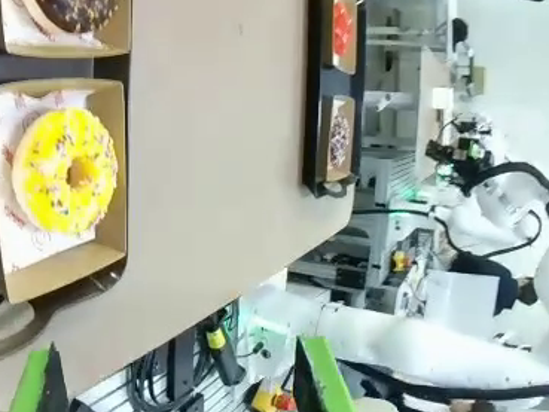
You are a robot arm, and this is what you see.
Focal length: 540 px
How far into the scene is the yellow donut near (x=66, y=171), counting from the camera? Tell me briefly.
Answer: Relative to the camera, the yellow donut near (x=66, y=171) sits at a depth of 357 mm.
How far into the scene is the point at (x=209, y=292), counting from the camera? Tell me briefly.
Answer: Relative to the camera, the point at (x=209, y=292) sits at a depth of 647 mm.
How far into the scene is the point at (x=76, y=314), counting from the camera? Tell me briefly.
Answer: Relative to the camera, the point at (x=76, y=314) sits at a depth of 436 mm.
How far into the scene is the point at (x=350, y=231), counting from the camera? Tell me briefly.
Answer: Relative to the camera, the point at (x=350, y=231) sits at a depth of 2690 mm.
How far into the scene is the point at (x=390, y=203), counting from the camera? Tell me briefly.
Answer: Relative to the camera, the point at (x=390, y=203) sits at a depth of 2530 mm.
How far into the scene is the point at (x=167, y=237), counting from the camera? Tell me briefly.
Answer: Relative to the camera, the point at (x=167, y=237) sits at a depth of 551 mm.
